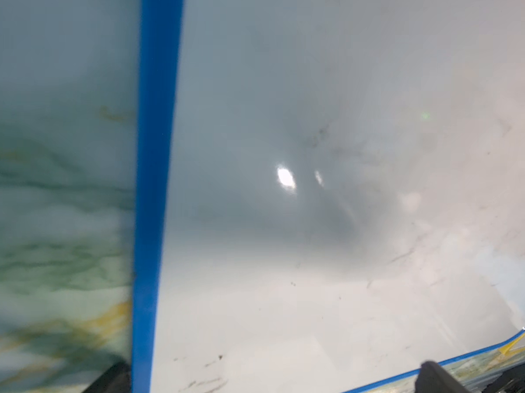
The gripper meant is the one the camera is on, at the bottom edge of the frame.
| the whiteboard located at (410, 146) L/R of the gripper | right |
| the whiteboard located at (410, 146) distance from lens | 7.9 cm |
| wrist frame vert delta from the gripper's centerline to the whiteboard located at (410, 146) | 6.8 cm up |
